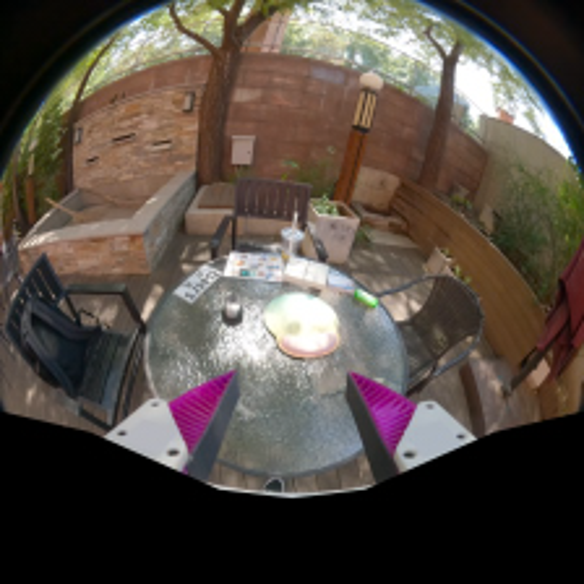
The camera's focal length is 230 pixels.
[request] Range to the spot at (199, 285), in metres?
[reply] 0.72
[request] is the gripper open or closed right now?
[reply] the gripper is open.
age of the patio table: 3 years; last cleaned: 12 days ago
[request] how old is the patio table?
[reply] the patio table is 3 years old.
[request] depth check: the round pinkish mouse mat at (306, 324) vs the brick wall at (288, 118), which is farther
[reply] brick wall
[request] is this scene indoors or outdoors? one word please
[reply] outdoors
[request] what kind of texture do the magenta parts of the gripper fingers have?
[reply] ridged, with parallel lines
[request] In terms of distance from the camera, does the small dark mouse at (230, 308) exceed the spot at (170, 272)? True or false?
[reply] false
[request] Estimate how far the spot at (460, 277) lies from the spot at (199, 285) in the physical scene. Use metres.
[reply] 2.68
